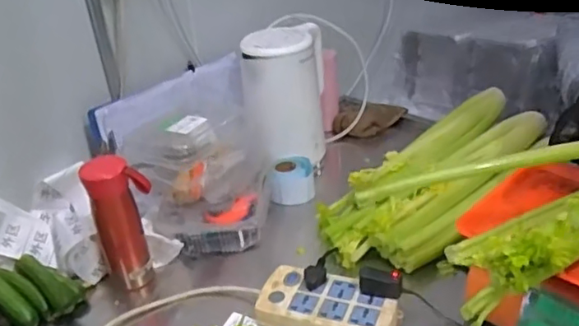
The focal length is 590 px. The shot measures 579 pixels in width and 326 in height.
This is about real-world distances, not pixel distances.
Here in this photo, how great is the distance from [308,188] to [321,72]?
0.816 ft

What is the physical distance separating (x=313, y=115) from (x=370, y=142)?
0.197m

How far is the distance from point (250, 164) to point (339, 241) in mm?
248

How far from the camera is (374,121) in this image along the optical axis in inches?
47.26

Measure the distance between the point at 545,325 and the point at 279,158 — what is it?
515 mm

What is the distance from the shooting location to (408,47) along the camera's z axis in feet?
4.824

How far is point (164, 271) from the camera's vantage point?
90.6 cm

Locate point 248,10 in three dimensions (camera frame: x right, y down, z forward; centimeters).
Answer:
(-7.5, -28.3, 109.4)

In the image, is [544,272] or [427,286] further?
[427,286]

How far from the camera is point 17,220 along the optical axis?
87.2 cm

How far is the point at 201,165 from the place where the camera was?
0.907m

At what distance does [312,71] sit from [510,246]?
51.9 cm

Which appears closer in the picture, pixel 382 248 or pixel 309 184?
pixel 382 248

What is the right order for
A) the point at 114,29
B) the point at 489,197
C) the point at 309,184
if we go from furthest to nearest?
the point at 309,184 → the point at 114,29 → the point at 489,197

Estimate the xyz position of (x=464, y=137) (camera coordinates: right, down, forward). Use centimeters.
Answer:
(30.1, -4.3, 101.6)

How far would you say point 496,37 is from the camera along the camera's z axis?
127.8cm

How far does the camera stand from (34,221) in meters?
0.886

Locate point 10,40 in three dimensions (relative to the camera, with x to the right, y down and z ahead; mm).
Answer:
(-428, -187, 904)

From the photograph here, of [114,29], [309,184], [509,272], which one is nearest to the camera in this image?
[509,272]

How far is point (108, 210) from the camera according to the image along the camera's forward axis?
80.3 cm

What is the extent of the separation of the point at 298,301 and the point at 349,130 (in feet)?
1.650

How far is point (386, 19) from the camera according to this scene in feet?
4.415

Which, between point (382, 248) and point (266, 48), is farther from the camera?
point (266, 48)
